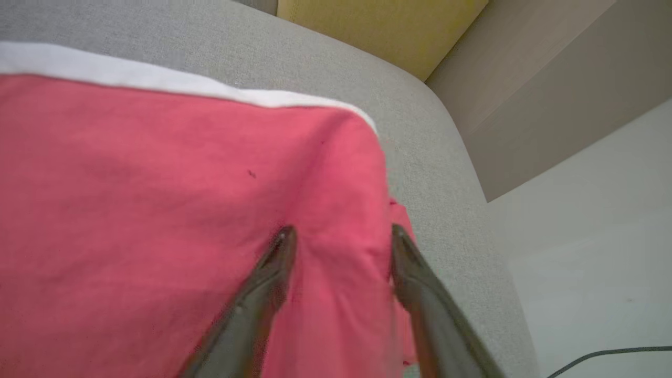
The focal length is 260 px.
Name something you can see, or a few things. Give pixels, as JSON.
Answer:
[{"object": "red fabric", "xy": [157, 210]}]

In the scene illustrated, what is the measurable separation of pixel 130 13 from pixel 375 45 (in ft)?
1.100

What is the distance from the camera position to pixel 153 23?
0.223 metres

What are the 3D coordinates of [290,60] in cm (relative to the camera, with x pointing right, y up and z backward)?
(-4.9, 14.0, -28.1)

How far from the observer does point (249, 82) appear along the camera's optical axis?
0.234 metres

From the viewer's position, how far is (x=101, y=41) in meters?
0.188

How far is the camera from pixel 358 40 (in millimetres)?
422

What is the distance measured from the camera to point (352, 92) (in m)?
0.301

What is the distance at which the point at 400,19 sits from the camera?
395 mm

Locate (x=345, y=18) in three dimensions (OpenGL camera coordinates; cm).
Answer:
(1.5, 26.2, -39.6)

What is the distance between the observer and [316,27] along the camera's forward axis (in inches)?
16.13

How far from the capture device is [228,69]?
0.753ft
